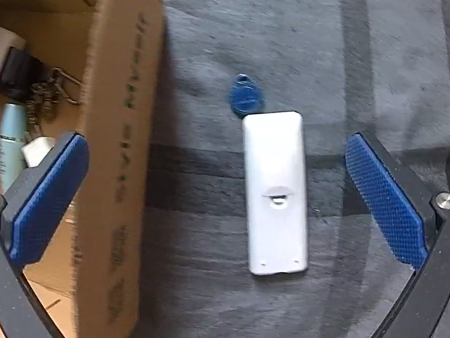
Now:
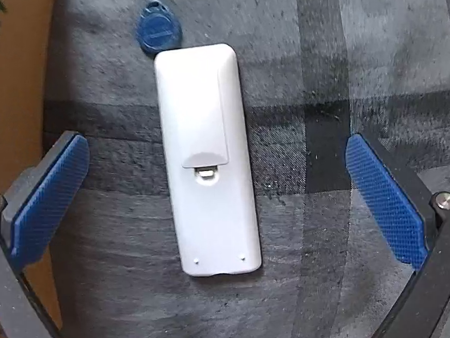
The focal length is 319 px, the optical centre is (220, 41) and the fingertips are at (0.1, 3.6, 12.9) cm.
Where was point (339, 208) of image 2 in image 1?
[363, 226]
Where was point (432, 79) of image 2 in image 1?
[433, 139]
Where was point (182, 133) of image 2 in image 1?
[263, 173]
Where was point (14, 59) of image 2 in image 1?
[142, 116]
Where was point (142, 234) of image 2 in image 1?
[222, 245]
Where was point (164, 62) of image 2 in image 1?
[251, 122]
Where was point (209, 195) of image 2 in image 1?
[278, 216]
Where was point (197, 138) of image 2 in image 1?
[274, 176]
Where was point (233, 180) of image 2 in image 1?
[295, 206]
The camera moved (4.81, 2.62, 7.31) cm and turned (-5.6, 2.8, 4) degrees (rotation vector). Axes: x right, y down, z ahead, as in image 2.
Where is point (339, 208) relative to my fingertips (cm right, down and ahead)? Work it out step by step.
Match in image 1: (363, 226)
Lens distortion: too large to triangulate
Estimated depth: about 16.0 cm
Right of the camera: about 7.0 cm
Down from the camera: about 9.8 cm
From the fingertips = (right, down, depth) - fingertips = (7.0, 9.8, 16.0) - (0.1, 3.6, 12.9) = (6.9, 6.2, 3.1) cm
Is that point where the fingertips would close? no
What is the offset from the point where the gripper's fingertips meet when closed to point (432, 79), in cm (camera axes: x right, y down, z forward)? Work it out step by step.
Match in image 1: (433, 139)
Lens distortion: too large to triangulate
Estimated depth: about 17.2 cm
Right of the camera: about 13.7 cm
Down from the camera: about 2.5 cm
From the fingertips = (right, down, depth) - fingertips = (13.7, 2.5, 17.2) - (0.1, 3.6, 12.9) = (13.6, -1.1, 4.3) cm
Is that point where the fingertips would close? no
